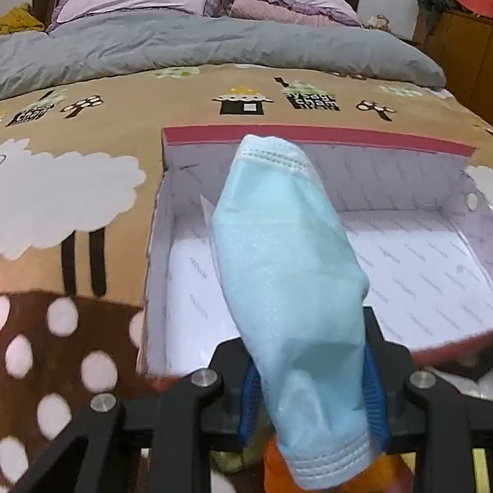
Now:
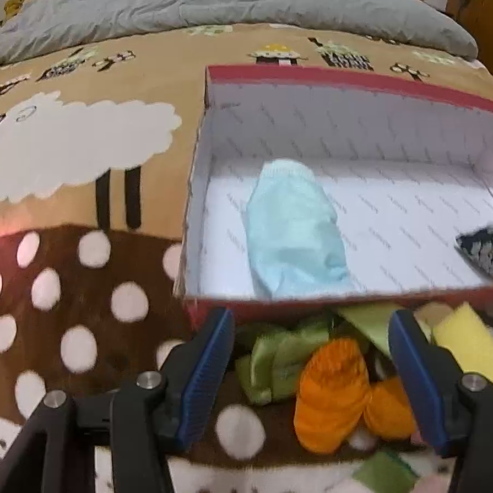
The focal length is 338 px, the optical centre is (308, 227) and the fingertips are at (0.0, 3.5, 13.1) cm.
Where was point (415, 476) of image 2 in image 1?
out of view
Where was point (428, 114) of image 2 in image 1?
[391, 162]
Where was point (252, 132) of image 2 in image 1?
[212, 191]
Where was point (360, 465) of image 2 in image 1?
out of view
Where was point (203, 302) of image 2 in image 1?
[167, 378]
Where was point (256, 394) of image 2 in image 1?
[227, 463]
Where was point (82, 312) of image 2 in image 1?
[54, 380]
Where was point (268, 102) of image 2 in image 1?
[227, 161]
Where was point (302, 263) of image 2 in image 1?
[266, 328]
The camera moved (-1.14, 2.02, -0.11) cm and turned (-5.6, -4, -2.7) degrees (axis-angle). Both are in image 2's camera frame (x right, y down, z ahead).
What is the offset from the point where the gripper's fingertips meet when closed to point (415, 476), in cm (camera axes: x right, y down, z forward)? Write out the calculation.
In image 1: out of view, so can't triangulate
Depth by eye ~ 12.4 cm
Right of the camera ~ 5.2 cm
Down from the camera ~ 12.0 cm
Offset = (right, down, depth) - fingertips = (5.2, 12.0, 12.4) - (0.0, 3.5, 13.1) = (5.2, 8.5, -0.7) cm
Between the fingers? no
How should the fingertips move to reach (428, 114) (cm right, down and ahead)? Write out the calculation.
In image 1: (391, 162)
Lens distortion: too large to triangulate
Depth by eye ~ 27.3 cm
Right of the camera ~ 10.6 cm
Down from the camera ~ -10.0 cm
Offset = (right, down, depth) - fingertips = (10.6, -10.0, 27.3) - (0.0, 3.5, 13.1) = (10.6, -13.5, 14.2) cm
Between the fingers? no
